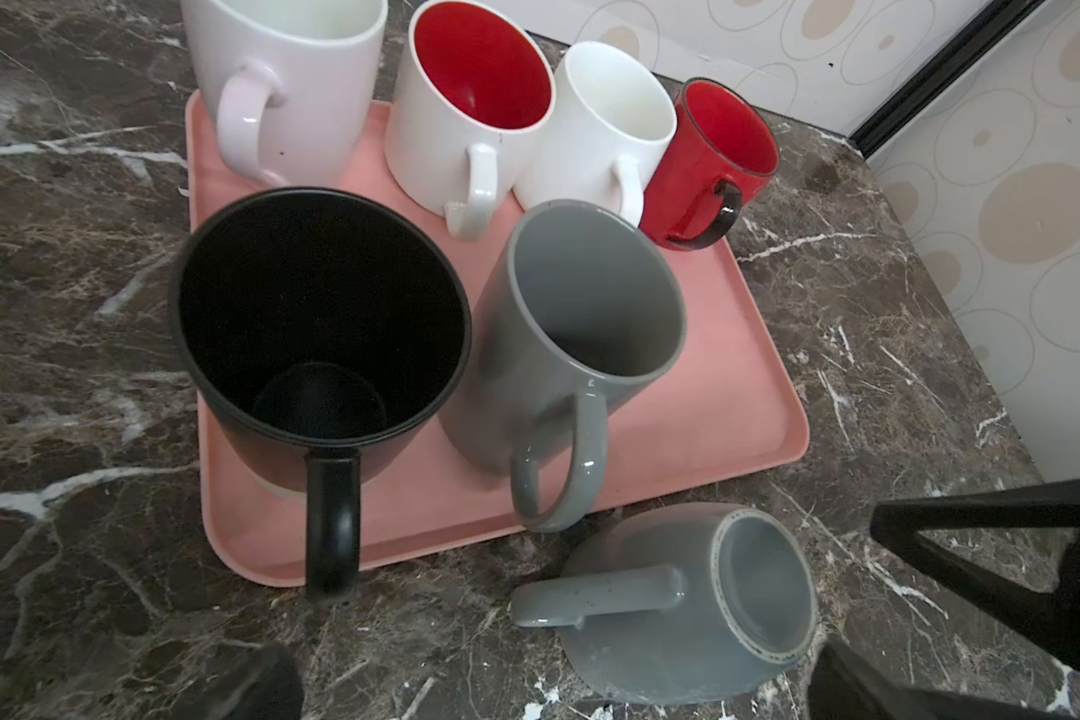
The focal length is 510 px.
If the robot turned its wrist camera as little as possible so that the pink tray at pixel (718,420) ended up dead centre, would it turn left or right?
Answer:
right
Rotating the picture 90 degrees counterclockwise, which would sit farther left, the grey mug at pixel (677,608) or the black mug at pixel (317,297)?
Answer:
the black mug
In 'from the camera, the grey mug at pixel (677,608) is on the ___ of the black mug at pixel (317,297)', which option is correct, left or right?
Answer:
right
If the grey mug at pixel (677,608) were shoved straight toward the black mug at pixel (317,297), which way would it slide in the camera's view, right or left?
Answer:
left
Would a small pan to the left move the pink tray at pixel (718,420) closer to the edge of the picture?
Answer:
yes
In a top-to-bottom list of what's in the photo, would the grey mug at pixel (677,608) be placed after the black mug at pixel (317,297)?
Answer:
yes
